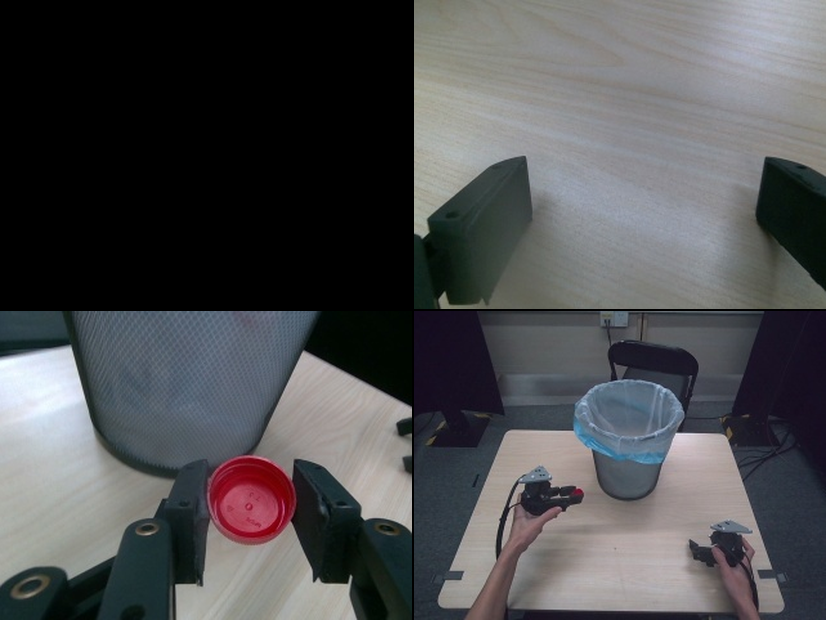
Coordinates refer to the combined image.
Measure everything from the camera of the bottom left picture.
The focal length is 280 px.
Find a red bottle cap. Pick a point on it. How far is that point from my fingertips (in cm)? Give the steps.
Where the fingertips would meet: pixel (249, 481), depth: about 11.2 cm
Red bottle cap: pixel (250, 500), depth: about 10.1 cm
Forward = object depth - fingertip depth = 10.1 - 11.2 = -1.1 cm
Right of the fingertips: about -0.1 cm
Down from the fingertips: about 0.6 cm
Total distance = sqrt(forward^2 + right^2 + down^2) = sqrt((-1.1)^2 + (-0.1)^2 + 0.6^2) = 1.3 cm
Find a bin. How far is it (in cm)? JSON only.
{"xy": [188, 382], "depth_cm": 18.8}
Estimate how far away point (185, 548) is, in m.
0.076
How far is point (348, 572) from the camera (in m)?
0.078
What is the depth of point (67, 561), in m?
0.189
